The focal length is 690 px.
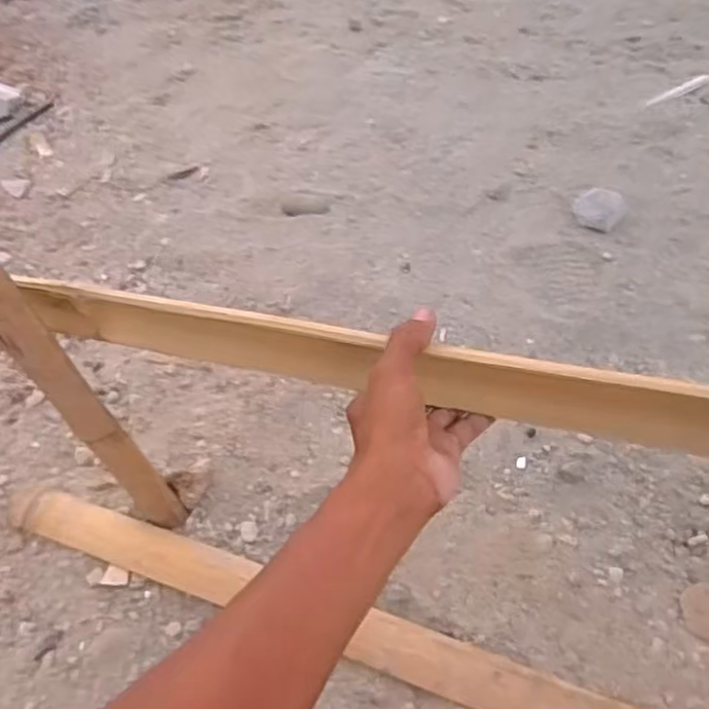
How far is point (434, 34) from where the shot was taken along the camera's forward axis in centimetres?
148.4

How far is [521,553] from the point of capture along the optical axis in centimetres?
67.4

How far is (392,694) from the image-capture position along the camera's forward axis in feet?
2.011

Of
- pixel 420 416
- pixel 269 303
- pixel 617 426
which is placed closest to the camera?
pixel 420 416

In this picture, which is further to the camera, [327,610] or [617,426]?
[617,426]

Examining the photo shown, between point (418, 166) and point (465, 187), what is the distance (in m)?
0.089

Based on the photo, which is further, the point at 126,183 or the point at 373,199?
the point at 126,183

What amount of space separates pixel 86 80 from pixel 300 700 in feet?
5.045

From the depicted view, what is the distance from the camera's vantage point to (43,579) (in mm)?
743

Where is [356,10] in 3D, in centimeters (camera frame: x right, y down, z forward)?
(0.7, -77.2, 158.3)

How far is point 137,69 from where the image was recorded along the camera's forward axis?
5.139 feet

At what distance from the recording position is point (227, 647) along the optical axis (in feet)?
1.041

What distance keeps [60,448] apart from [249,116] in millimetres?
734

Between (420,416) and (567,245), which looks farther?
(567,245)

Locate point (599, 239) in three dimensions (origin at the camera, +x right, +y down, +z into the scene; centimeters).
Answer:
(35.3, -16.4, 97.1)

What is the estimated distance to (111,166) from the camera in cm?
130.5

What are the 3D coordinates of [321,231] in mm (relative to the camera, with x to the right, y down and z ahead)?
(-46, -177, 1015)

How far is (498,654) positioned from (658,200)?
0.734m

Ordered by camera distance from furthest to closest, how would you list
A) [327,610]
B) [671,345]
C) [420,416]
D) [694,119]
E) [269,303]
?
[694,119] → [269,303] → [671,345] → [420,416] → [327,610]

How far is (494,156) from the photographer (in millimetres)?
1127

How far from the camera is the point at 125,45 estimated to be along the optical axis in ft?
5.443

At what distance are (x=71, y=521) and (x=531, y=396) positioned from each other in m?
0.529

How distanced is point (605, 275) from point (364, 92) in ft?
2.010
